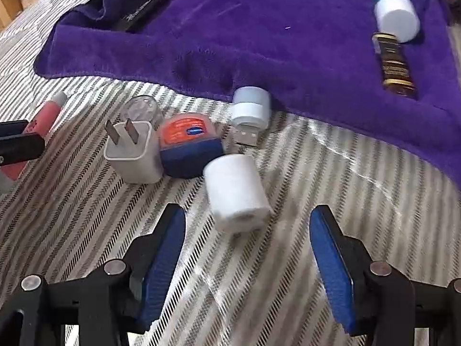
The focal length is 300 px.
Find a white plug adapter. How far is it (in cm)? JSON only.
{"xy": [134, 153], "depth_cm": 14.9}
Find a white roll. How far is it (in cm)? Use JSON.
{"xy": [237, 192], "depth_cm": 13.5}
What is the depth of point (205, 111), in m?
0.196
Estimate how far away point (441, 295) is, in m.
0.063
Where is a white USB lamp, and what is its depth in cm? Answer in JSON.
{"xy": [251, 115], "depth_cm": 16.8}
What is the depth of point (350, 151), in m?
0.172
